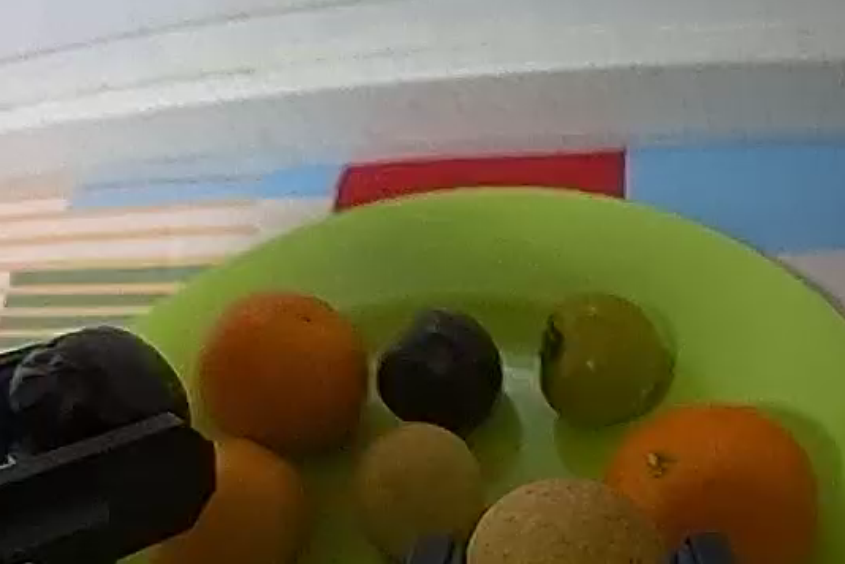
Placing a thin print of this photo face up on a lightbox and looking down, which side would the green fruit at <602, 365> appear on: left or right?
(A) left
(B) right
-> (B) right
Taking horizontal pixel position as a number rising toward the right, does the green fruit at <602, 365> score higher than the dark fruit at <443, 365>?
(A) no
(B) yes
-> (B) yes
